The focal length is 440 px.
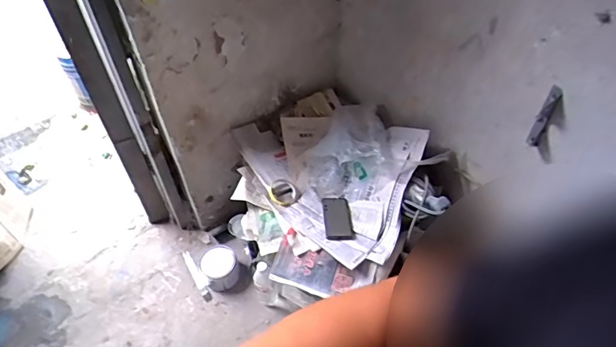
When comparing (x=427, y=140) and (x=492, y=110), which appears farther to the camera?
(x=427, y=140)

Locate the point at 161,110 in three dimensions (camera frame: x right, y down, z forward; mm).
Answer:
(-441, -189, 1323)

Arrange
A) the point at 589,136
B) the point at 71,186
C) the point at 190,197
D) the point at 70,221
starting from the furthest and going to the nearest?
the point at 71,186, the point at 70,221, the point at 190,197, the point at 589,136

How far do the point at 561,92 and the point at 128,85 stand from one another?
1121 millimetres

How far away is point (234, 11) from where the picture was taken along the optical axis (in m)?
1.241

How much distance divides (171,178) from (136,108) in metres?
0.340

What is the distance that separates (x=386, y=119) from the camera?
157.2cm

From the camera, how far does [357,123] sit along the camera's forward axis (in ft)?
5.083

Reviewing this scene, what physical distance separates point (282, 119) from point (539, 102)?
0.797 metres

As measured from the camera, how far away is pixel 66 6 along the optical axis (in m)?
1.151

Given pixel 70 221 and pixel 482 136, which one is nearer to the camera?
pixel 482 136

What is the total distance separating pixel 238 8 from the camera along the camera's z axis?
124.3cm

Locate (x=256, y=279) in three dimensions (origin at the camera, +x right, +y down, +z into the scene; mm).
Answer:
(-167, 342, 1424)

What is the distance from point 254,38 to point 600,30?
93.1cm

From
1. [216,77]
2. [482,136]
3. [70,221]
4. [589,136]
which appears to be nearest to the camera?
[589,136]

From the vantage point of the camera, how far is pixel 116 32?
3.802ft

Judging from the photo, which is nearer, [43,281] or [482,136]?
[482,136]

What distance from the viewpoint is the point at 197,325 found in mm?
1529

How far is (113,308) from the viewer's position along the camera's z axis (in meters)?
1.580

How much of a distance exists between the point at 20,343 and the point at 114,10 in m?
1.171

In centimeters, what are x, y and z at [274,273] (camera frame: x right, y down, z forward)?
(-9.5, 28.4, 124.3)

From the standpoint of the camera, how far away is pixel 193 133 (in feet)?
4.696

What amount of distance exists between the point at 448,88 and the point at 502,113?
209mm
